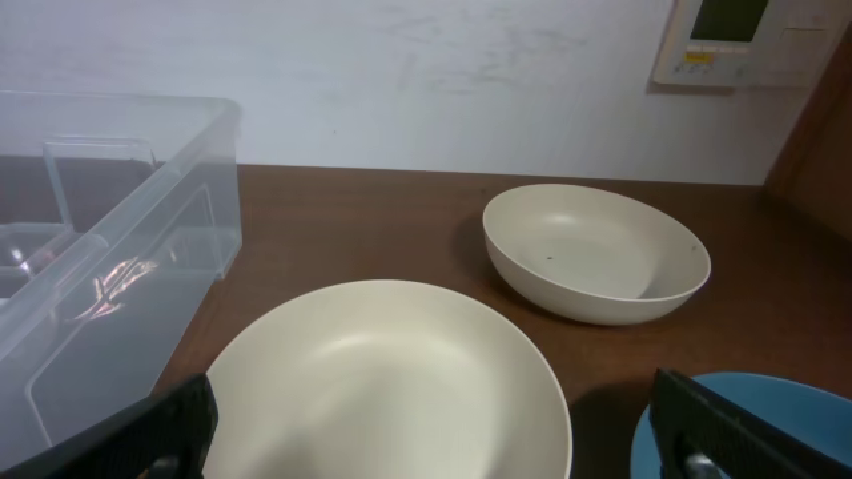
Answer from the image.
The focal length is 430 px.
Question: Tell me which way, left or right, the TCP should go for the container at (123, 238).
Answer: left

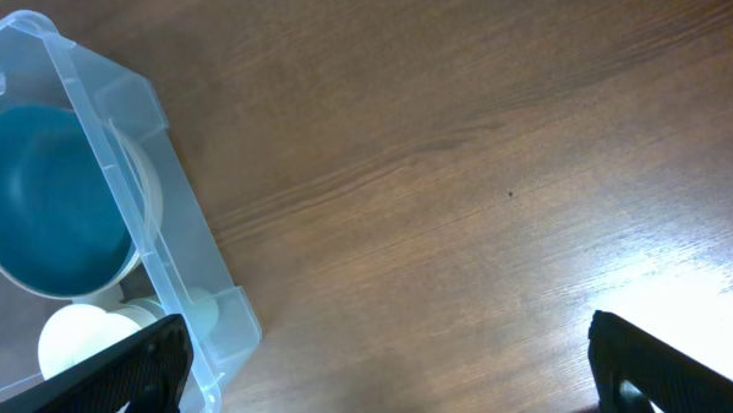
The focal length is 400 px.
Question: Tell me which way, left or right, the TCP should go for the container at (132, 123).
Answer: left

